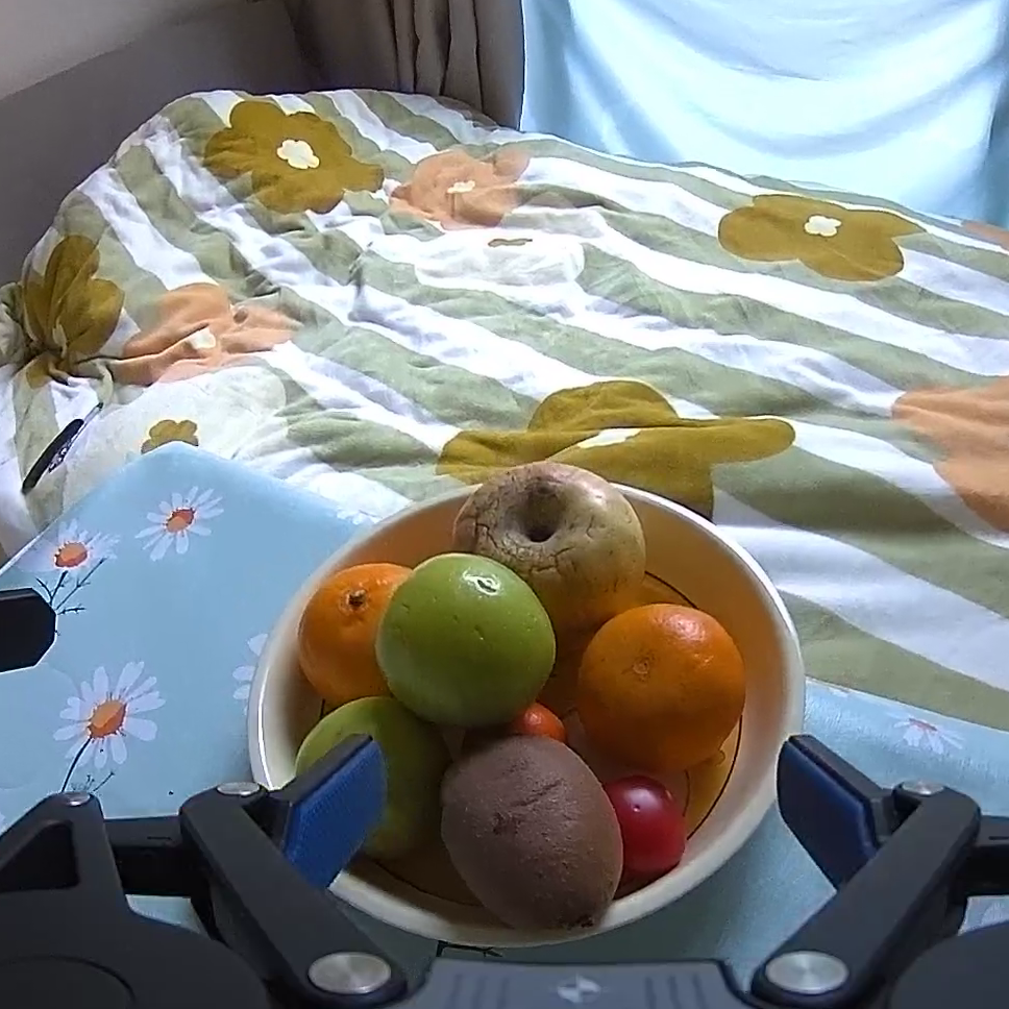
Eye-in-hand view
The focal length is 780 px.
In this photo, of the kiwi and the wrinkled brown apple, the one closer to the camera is the kiwi.
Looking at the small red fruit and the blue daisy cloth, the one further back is the blue daisy cloth.
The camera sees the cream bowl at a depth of 0.286 m.
